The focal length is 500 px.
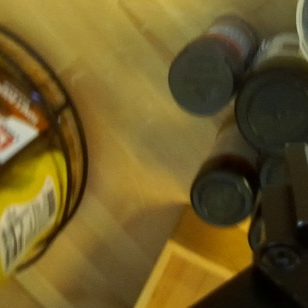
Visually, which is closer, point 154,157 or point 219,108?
point 219,108

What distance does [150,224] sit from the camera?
49.1cm

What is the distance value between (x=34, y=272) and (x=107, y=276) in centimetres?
7.9

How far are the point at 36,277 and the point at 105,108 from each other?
212 mm

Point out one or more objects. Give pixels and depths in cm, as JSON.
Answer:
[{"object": "dark-lidded jars", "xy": [281, 109], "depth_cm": 27.7}]

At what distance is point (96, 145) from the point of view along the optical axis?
474mm

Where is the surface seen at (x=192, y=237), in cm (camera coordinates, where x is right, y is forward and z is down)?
(3.4, 43.1, 7.0)

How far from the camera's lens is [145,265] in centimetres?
51.2

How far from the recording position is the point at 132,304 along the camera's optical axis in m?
0.537

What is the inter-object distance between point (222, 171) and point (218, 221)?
0.036 metres

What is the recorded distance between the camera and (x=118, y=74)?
1.442 feet

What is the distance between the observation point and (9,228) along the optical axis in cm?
38.3

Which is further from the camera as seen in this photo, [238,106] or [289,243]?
[238,106]

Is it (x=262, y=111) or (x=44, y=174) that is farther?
(x=44, y=174)

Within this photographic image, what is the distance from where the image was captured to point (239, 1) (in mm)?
383

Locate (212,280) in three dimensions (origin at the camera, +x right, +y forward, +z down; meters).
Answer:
(0.057, 0.485, 0.121)

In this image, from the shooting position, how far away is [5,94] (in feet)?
1.332

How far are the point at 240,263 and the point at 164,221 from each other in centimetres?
9.3
